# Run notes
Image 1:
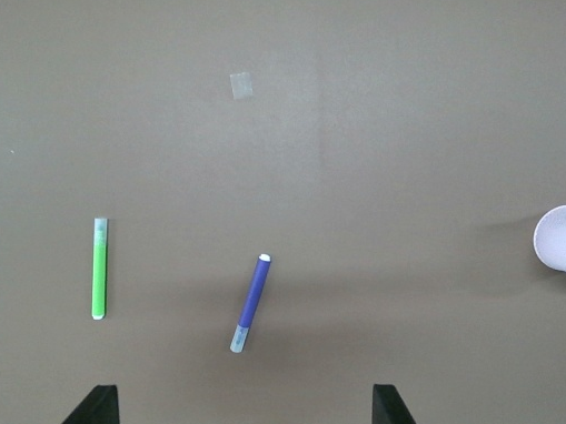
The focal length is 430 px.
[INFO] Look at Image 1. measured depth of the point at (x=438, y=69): 52.2 cm
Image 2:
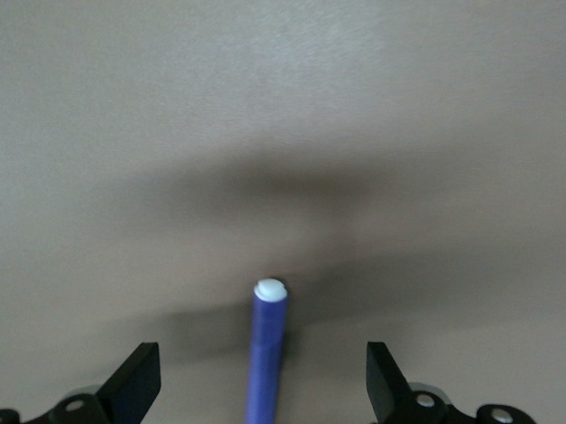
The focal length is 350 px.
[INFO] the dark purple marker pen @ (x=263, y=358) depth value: 17.3 cm
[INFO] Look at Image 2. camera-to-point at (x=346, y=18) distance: 13.9 cm
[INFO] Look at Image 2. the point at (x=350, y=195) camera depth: 15.8 cm
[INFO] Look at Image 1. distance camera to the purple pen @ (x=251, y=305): 54.0 cm
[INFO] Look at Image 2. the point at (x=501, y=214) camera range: 15.8 cm
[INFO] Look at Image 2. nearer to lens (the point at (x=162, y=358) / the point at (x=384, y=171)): the point at (x=384, y=171)
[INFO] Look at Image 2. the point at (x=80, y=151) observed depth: 15.7 cm
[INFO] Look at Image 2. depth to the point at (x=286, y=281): 17.0 cm
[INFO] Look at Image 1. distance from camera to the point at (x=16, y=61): 53.5 cm
